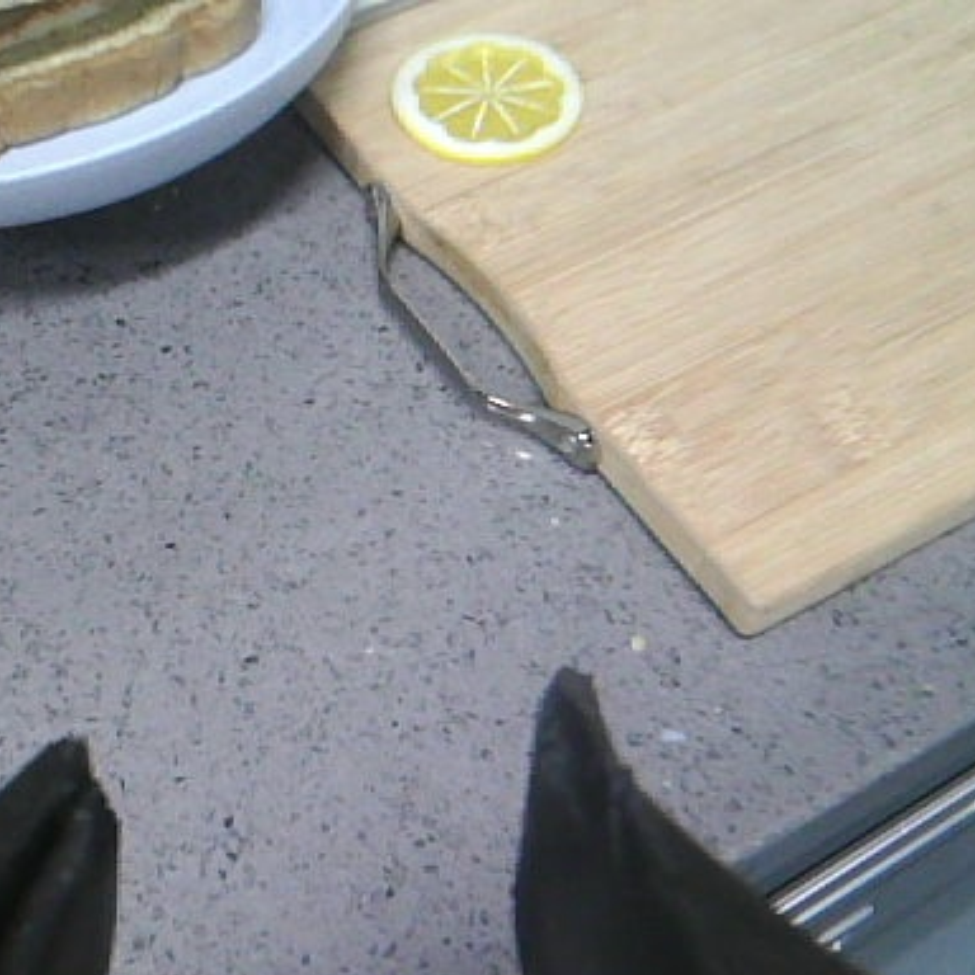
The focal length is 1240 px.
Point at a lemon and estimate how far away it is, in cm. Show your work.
Position in the image: (486, 100)
Opposite edges: (392, 99), (582, 99)
Span in pixels = 582 - 392 = 190 px
Physical span ~ 5.8 cm
Depth = focal length * physical span / span in pixels = 1240 * 5.8 / 190 = 37.9 cm
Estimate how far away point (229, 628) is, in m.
0.31
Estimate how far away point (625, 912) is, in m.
0.10
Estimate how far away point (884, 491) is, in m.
0.30
